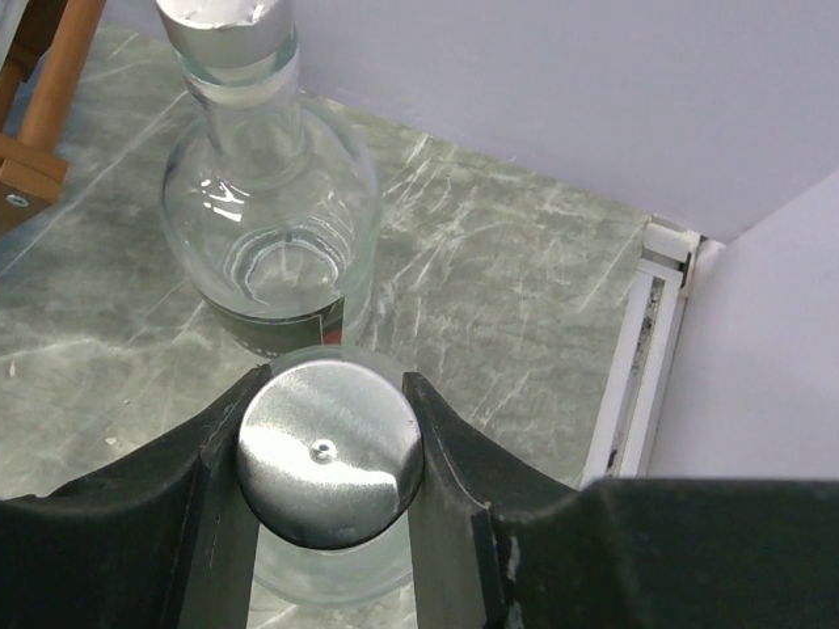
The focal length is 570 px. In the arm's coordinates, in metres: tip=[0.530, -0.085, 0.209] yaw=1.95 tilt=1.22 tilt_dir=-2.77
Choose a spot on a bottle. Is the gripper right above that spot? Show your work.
Bottle: pixel (269, 209)
Spot straight below the gripper: (339, 457)
Error right in the image ~ -0.026 m
Error up in the image ~ 0.074 m
Image right, in the arm's axes = (cos(yaw), sin(yaw)) = (cos(1.95), sin(1.95)) = (-0.370, 0.929)
Image up, in the arm's axes = (-sin(yaw), cos(yaw)) = (-0.929, -0.370)
Move = error right * image right + error up * image up = -0.026 * (-0.370, 0.929) + 0.074 * (-0.929, -0.370) = (-0.059, -0.052) m
New position = tip + move = (0.530, -0.085) + (-0.059, -0.052) = (0.471, -0.137) m
Distance to move = sqrt((-0.059)**2 + (-0.052)**2) = 0.079 m
Lined up (within 0.02 m)? 0.079 >= 0.02, so no
